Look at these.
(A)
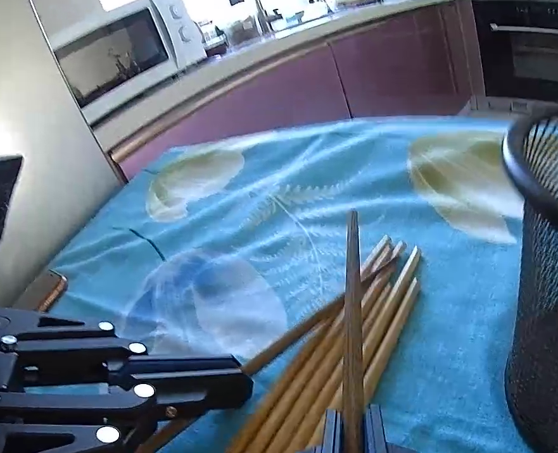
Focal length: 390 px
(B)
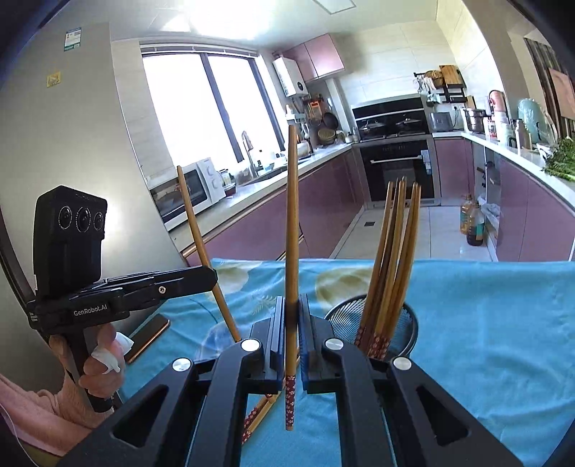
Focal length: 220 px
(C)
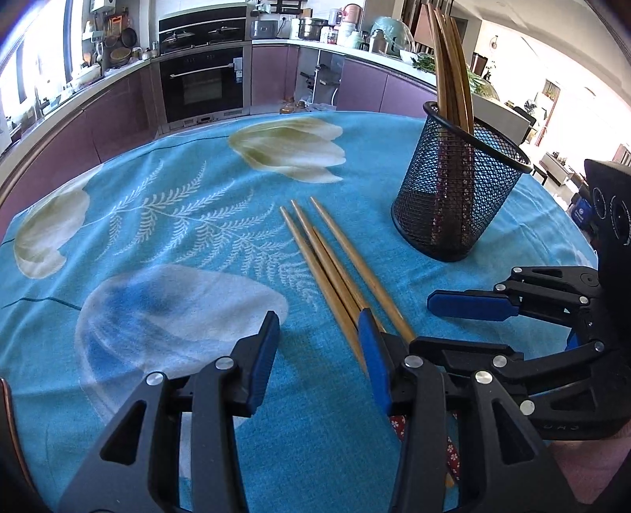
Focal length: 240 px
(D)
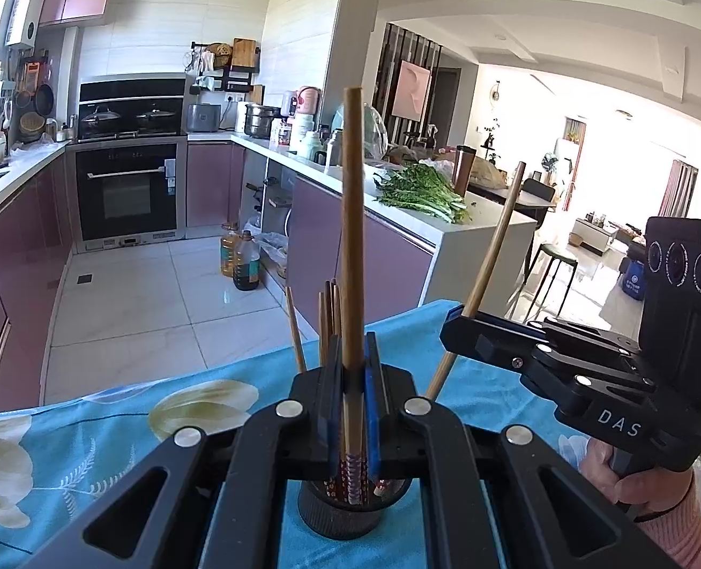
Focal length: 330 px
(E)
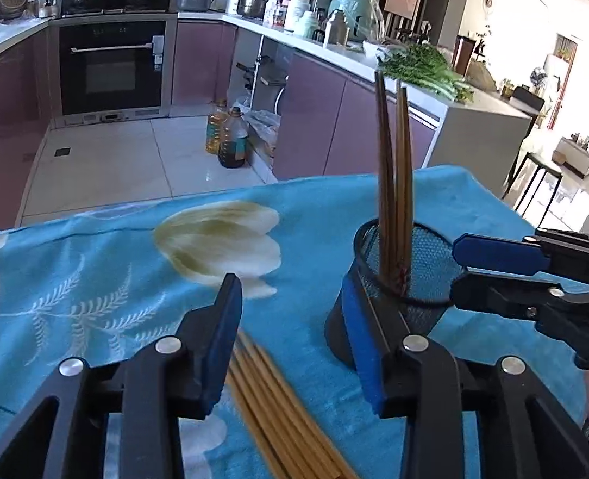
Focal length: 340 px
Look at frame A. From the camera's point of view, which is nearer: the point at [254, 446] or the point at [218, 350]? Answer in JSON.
{"value": "point at [254, 446]"}
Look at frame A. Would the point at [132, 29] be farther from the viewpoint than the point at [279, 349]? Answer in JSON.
{"value": true}
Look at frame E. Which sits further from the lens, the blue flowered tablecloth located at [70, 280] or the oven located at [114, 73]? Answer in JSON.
{"value": "oven"}
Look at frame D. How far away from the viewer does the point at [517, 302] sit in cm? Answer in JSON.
{"value_cm": 238.4}
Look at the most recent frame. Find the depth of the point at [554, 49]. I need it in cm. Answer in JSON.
{"value_cm": 394.1}
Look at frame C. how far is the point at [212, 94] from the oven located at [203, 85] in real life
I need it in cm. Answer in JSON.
{"value_cm": 13.9}
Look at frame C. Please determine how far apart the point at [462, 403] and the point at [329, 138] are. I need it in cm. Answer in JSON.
{"value_cm": 27.3}
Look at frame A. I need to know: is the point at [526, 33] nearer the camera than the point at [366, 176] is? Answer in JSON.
{"value": false}
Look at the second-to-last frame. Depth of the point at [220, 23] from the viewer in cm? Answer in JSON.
{"value_cm": 187.1}
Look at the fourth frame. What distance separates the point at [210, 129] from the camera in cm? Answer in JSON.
{"value_cm": 199.1}
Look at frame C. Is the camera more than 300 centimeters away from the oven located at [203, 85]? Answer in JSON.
{"value": false}
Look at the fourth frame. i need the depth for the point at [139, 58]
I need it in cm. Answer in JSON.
{"value_cm": 166.1}
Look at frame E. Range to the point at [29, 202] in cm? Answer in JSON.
{"value_cm": 127.3}
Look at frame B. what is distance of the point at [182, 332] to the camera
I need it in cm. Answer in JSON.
{"value_cm": 39.0}
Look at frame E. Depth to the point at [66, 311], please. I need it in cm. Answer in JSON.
{"value_cm": 21.9}
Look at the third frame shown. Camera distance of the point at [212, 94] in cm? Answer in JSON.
{"value_cm": 169.8}
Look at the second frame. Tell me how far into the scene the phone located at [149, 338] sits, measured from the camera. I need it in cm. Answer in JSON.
{"value_cm": 38.7}
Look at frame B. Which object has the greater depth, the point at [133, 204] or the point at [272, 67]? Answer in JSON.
{"value": "point at [272, 67]"}
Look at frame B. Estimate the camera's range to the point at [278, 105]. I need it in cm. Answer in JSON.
{"value_cm": 206.9}
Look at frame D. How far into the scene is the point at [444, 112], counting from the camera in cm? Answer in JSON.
{"value_cm": 398.2}
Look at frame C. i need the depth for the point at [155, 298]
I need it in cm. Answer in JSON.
{"value_cm": 12.3}
